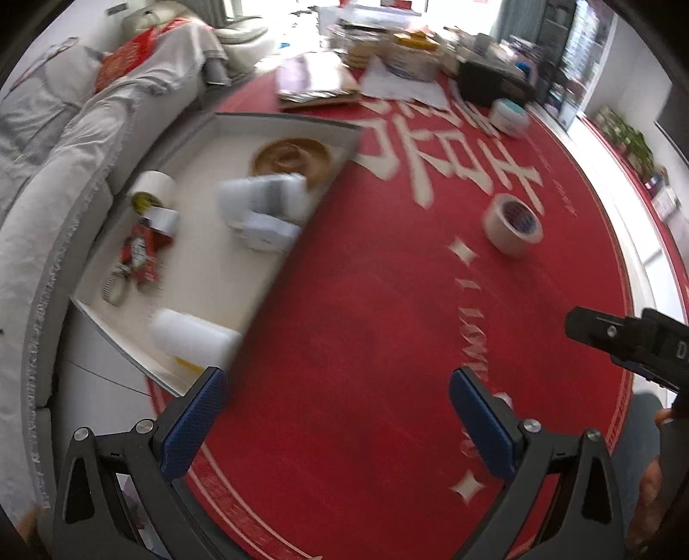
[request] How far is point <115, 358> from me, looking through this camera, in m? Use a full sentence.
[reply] The z-distance from the camera to point <115, 358> is 0.594 m.
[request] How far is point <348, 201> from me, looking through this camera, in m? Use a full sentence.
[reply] The z-distance from the camera to point <348, 201> is 0.241 m.
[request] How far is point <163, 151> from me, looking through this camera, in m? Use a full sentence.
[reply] The z-distance from the camera to point <163, 151> is 0.997 m.
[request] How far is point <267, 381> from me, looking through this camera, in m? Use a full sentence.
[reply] The z-distance from the camera to point <267, 381> is 0.175 m.
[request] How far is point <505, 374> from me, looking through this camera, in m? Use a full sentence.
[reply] The z-distance from the camera to point <505, 374> is 0.174 m.
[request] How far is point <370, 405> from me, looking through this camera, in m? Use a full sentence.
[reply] The z-distance from the camera to point <370, 405> is 0.169 m.
